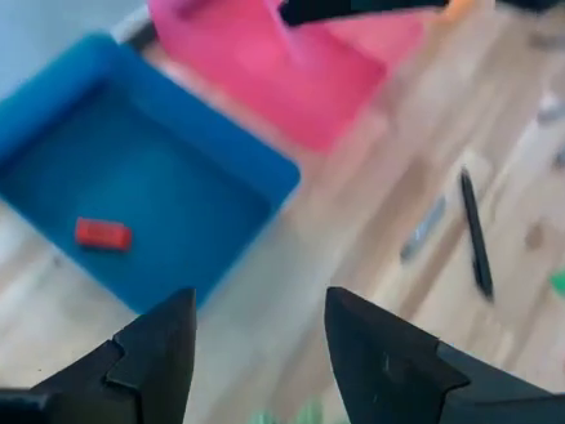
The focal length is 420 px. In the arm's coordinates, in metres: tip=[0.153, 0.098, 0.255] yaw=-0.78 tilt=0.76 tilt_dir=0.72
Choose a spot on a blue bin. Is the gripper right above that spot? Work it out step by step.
Blue bin: pixel (124, 193)
Spot straight below the gripper: (221, 382)
Error right in the image ≈ -0.099 m
Error up in the image ≈ 0.177 m
Image right, in the arm's axes = (cos(yaw), sin(yaw)) = (cos(-0.78), sin(-0.78)) = (0.711, -0.703)
Image up, in the arm's axes = (-sin(yaw), cos(yaw)) = (0.703, 0.711)
Move = error right * image right + error up * image up = -0.099 * (0.711, -0.703) + 0.177 * (0.703, 0.711) = (0.054, 0.195) m
Target = tip + move = (0.153, 0.098) + (0.054, 0.195) = (0.207, 0.293) m
Length of the move = sqrt(0.054^2 + 0.195^2) = 0.202 m
Lined up (within 0.02 m)? 0.202 >= 0.02, so no
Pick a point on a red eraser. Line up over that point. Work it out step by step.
Red eraser: pixel (101, 232)
Spot straight below the gripper: (221, 382)
Error right in the image ≈ -0.115 m
Error up in the image ≈ 0.131 m
Image right, in the arm's axes = (cos(yaw), sin(yaw)) = (cos(-0.78), sin(-0.78)) = (0.711, -0.703)
Image up, in the arm's axes = (-sin(yaw), cos(yaw)) = (0.703, 0.711)
Move = error right * image right + error up * image up = -0.115 * (0.711, -0.703) + 0.131 * (0.703, 0.711) = (0.010, 0.174) m
Target = tip + move = (0.153, 0.098) + (0.010, 0.174) = (0.163, 0.272) m
Length of the move = sqrt(0.010^2 + 0.174^2) = 0.174 m
Lined up before the move (within 0.02 m)? 0.174 >= 0.02, so no
